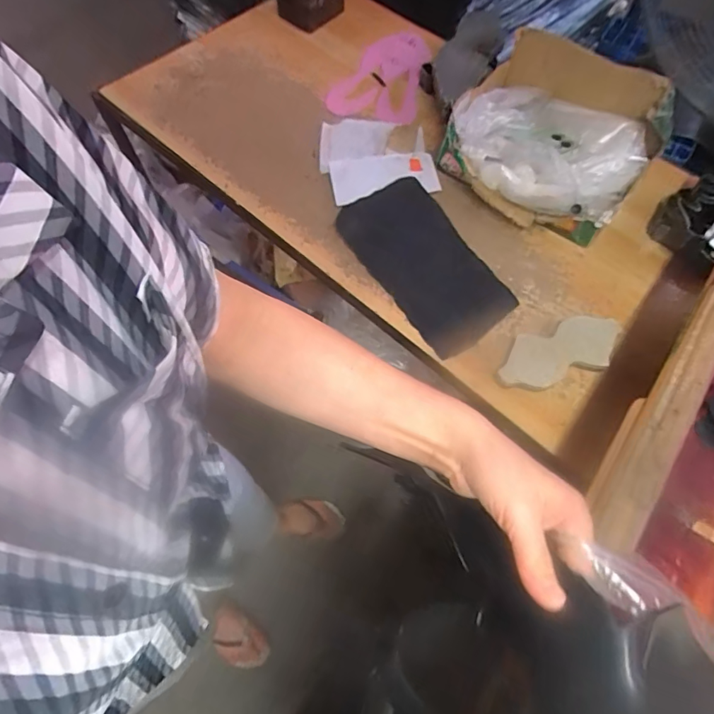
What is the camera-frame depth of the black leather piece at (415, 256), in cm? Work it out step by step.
Opposite edges: (361, 198), (480, 339)
True span across the line of sight ≈ 28.7 cm
Span in the image = √((480 - 361)² + (339 - 198)²) = 185 px
Focal length ≈ 480 px
Depth = focal length · true span / span in the image = 480 · 28.7 / 185 = 74.5 cm
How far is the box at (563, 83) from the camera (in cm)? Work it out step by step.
Opposite edges: (635, 67), (519, 227)
True span across the line of sight ≈ 32.1 cm
Span in the image = √((635 - 519)² + (227 - 67)²) = 198 px
Depth = focal length · true span / span in the image = 480 · 32.1 / 198 = 77.8 cm
